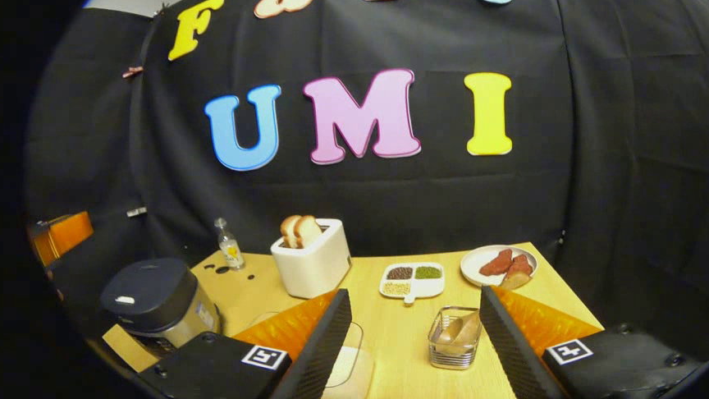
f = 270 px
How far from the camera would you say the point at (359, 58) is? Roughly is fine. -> The camera is 74 cm from the point at (359, 58).
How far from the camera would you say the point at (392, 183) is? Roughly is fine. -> The camera is 84 cm from the point at (392, 183).
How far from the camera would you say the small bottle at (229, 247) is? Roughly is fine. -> The camera is 77 cm from the small bottle at (229, 247).
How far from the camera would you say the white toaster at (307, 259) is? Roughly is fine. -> The camera is 58 cm from the white toaster at (307, 259).
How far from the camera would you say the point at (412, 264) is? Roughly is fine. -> The camera is 71 cm from the point at (412, 264).
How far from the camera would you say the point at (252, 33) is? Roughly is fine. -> The camera is 76 cm from the point at (252, 33).
